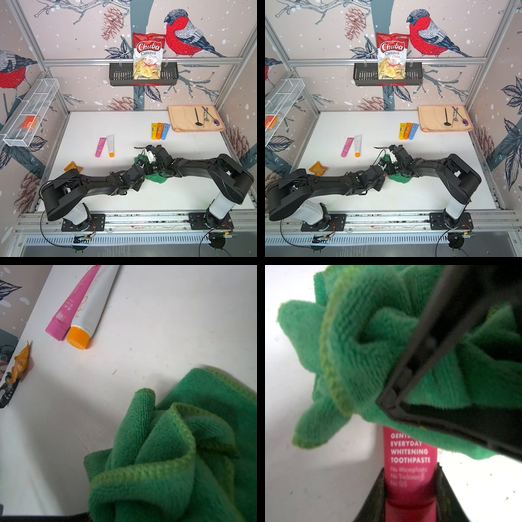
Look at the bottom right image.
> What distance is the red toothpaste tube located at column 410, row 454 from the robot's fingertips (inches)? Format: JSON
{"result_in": 0.8}
